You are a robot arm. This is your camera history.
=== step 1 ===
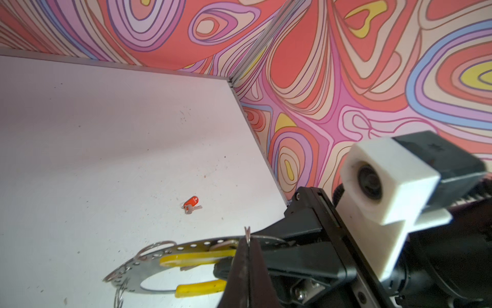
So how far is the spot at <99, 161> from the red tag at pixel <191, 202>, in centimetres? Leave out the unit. 24.1
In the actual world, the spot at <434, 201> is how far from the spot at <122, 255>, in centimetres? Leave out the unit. 49.0
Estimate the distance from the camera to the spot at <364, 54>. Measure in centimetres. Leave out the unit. 54.3
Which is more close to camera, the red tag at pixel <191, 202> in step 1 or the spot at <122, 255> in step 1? spot at <122, 255> in step 1
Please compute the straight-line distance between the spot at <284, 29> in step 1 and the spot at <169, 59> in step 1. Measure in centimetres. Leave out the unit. 46.3
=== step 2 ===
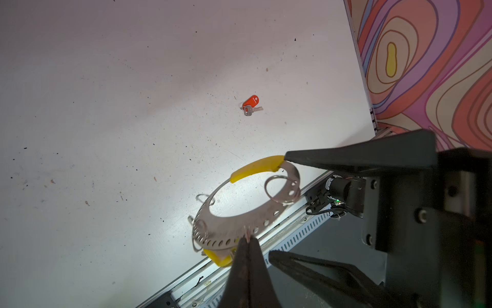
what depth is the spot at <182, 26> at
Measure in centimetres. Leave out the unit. 36.6
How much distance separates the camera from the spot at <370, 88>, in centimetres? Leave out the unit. 61.9
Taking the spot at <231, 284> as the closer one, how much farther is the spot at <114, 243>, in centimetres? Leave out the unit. 28.7
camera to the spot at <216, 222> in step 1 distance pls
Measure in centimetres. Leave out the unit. 52.6
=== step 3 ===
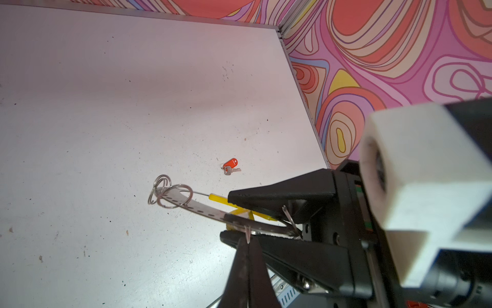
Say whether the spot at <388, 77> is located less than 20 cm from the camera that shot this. no
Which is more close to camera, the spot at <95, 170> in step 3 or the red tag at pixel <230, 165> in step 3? spot at <95, 170> in step 3
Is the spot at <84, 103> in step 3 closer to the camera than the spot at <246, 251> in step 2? no
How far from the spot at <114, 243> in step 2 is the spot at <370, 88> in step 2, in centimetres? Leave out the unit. 85.7
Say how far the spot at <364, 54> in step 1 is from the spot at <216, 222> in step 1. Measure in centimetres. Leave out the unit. 67.2
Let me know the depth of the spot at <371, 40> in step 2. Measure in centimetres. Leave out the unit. 55.4
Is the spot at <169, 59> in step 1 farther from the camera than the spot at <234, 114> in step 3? yes
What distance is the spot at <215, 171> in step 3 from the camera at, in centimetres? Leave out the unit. 47.2
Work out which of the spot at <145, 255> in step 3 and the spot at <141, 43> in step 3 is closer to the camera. spot at <145, 255> in step 3
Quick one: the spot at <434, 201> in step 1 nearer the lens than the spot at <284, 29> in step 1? yes
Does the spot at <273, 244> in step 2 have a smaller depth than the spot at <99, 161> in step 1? no
